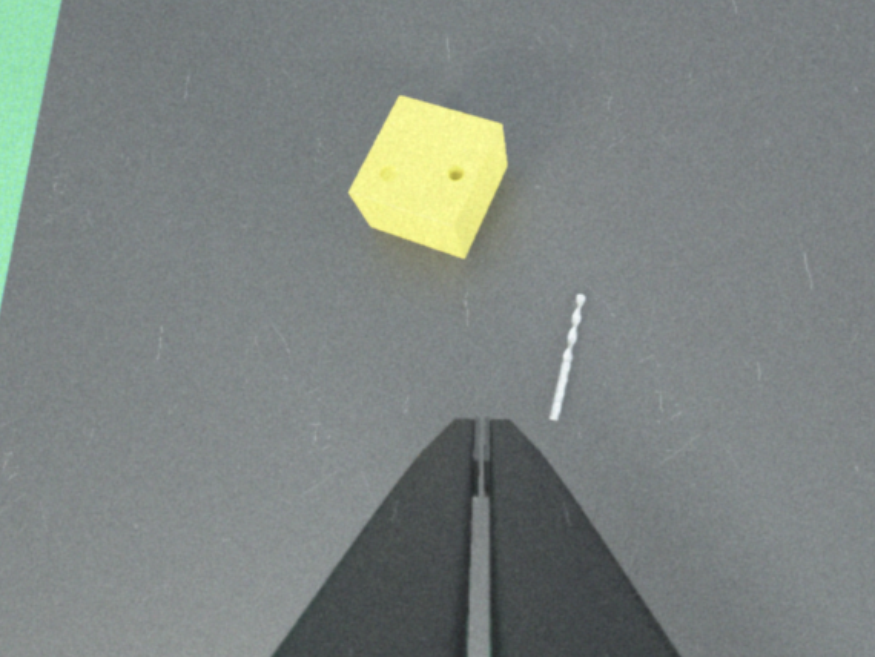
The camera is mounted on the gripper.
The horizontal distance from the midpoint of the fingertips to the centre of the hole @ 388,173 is 0.160 m.
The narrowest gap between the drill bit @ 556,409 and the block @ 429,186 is 0.067 m.
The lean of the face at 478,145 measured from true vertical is 90 degrees.
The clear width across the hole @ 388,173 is 0.010 m.
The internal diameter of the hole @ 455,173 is 0.009 m.
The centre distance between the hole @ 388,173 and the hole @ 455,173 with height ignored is 0.035 m.
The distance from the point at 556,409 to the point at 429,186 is 0.130 m.
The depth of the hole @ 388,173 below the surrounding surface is 0.003 m.
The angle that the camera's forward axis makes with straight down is 21 degrees.
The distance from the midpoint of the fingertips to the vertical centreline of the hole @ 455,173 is 0.147 m.
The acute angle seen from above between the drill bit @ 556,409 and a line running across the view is 74 degrees.
